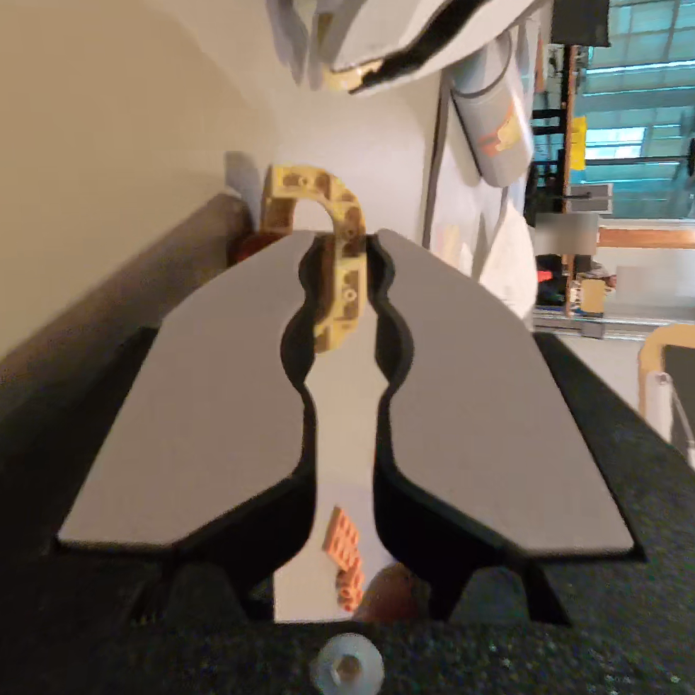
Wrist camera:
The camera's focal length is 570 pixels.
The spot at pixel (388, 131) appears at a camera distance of 0.24 metres.
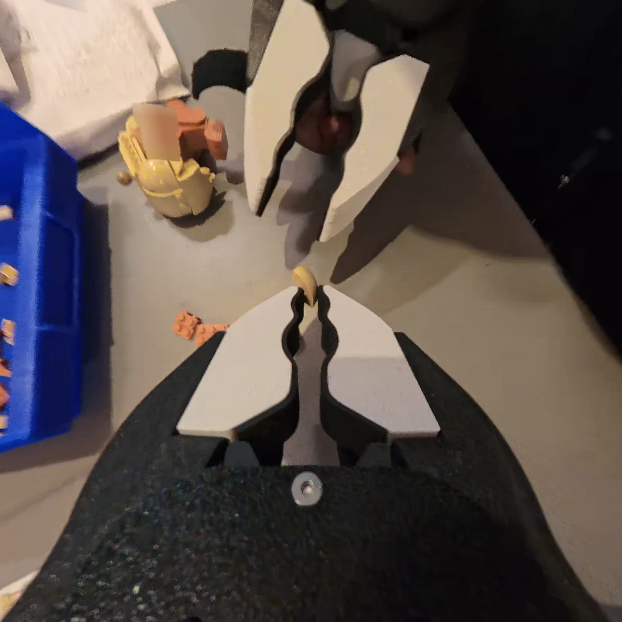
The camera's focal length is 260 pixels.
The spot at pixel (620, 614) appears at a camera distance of 0.15 metres.
